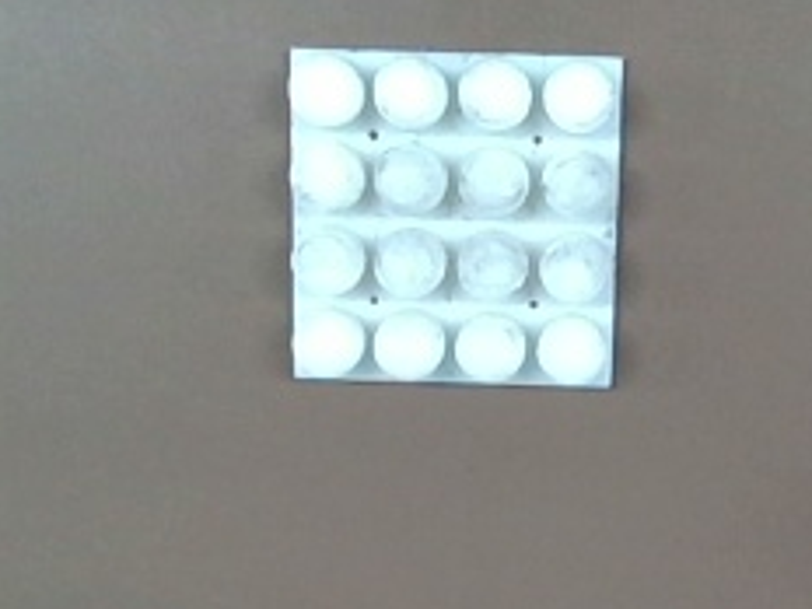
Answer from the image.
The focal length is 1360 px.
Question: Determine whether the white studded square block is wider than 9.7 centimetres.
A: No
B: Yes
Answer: B

